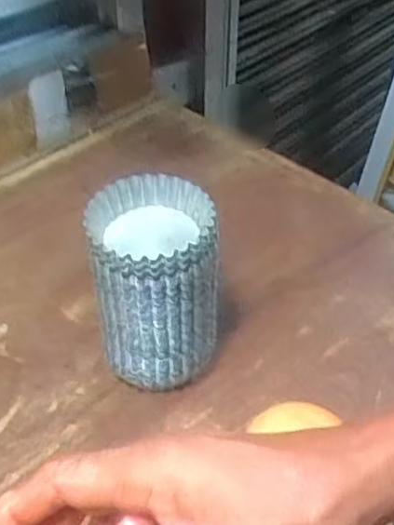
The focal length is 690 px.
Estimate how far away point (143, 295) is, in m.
0.55
